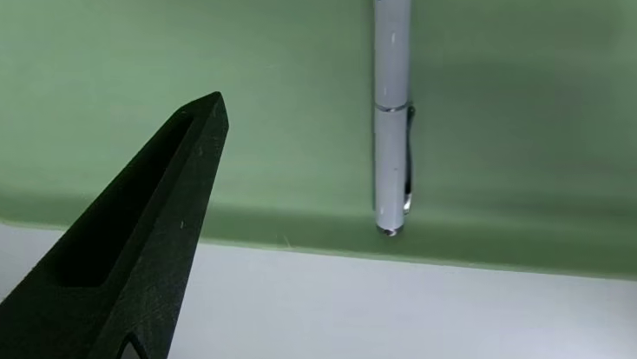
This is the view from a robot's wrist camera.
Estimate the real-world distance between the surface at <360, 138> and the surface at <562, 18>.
Straight line: 2.7 inches.
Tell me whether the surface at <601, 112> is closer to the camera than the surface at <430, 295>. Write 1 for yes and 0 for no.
1
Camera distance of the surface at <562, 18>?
Maybe 5.5 inches.
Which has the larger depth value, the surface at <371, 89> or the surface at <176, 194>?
Looks like the surface at <371, 89>.
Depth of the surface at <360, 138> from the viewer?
Roughly 6.9 inches.
